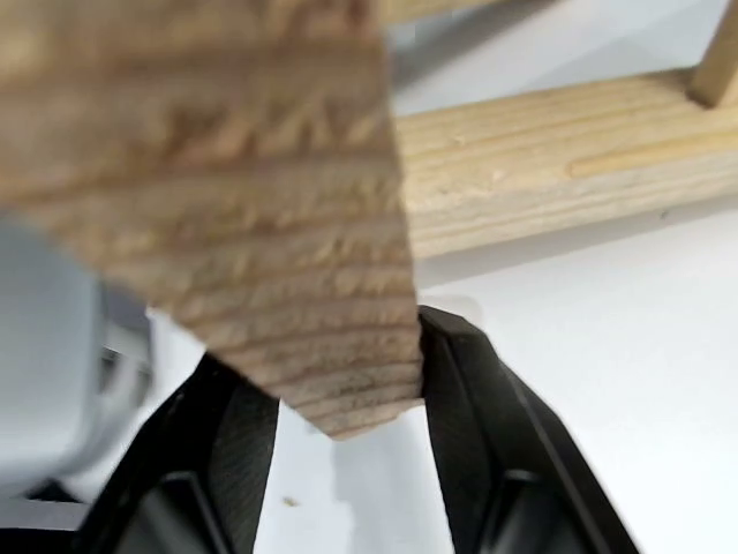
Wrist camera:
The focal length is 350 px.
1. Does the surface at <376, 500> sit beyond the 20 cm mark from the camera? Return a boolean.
False
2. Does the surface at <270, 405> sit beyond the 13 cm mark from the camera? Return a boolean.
False
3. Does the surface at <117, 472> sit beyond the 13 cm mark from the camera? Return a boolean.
False
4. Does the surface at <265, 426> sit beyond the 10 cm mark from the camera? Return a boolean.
False
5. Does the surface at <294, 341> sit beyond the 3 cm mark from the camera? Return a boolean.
True
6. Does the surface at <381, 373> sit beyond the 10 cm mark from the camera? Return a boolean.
False
